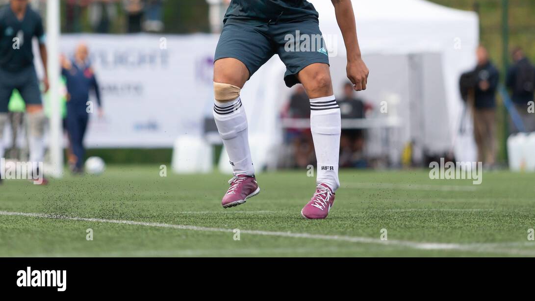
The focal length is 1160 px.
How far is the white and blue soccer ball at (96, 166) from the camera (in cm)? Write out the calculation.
Edges: (84, 165), (105, 165)
Real span: about 30.1 cm
Span in the image = 105 - 84 = 21 px
Depth = focal length * real span / span in the image = 1160 * 30.1 / 21 = 1662.7 cm
